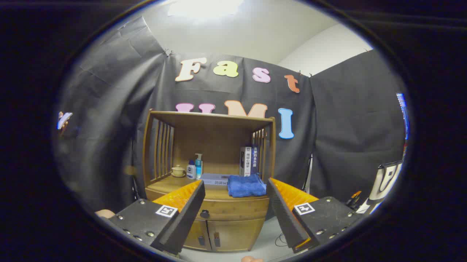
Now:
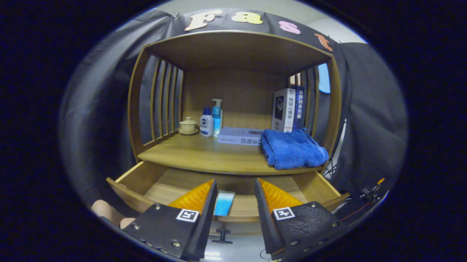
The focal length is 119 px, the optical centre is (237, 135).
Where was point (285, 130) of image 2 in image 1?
[245, 175]
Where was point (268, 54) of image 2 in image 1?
[232, 123]
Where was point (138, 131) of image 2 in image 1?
[148, 172]
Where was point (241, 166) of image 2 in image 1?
[212, 196]
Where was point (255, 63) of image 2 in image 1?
[225, 126]
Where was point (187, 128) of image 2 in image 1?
[177, 173]
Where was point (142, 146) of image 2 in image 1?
[149, 181]
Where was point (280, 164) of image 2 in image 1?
[234, 194]
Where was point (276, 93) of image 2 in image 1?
[241, 148]
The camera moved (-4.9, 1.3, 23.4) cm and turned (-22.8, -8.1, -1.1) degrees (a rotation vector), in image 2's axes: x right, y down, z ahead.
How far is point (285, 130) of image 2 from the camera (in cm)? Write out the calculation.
In image 1: (245, 175)
Lens distortion: too large to triangulate
Depth by eye ≈ 42.9 cm
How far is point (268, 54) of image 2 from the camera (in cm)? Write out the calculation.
In image 1: (232, 123)
Lens distortion: too large to triangulate
Depth by eye ≈ 31.0 cm
